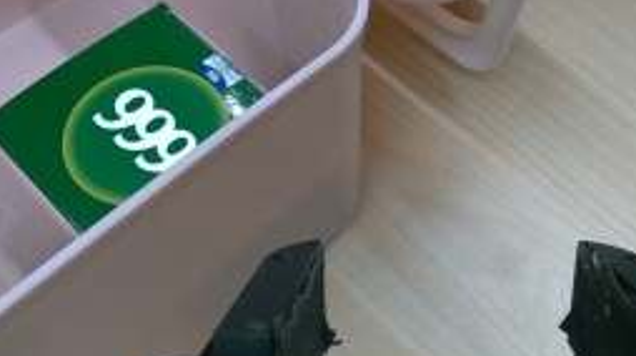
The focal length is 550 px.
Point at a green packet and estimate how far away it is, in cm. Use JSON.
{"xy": [96, 129], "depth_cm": 17.8}
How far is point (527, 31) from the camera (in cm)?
30.2
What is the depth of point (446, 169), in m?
0.269
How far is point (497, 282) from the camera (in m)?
0.250
